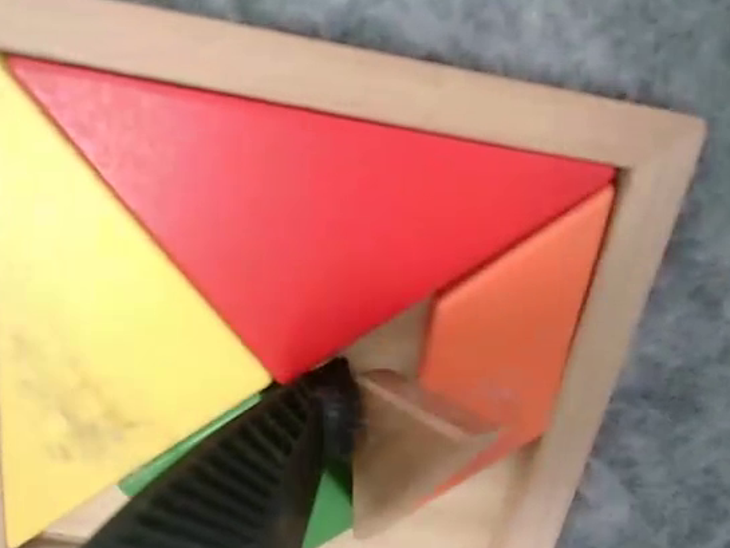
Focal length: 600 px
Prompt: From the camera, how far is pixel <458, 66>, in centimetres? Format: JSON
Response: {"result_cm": 10.2}

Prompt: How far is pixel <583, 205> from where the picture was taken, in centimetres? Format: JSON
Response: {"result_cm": 9.9}

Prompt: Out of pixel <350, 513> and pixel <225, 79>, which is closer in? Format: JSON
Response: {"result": "pixel <225, 79>"}

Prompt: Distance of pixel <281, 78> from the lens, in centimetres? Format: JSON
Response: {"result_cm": 9.3}

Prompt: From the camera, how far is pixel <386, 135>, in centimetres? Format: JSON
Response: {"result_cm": 9.6}

